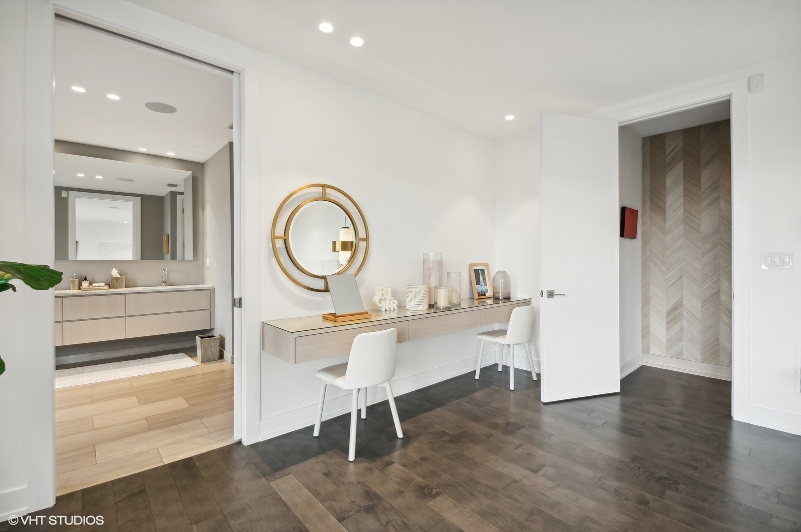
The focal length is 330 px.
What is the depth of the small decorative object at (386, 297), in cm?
281.2
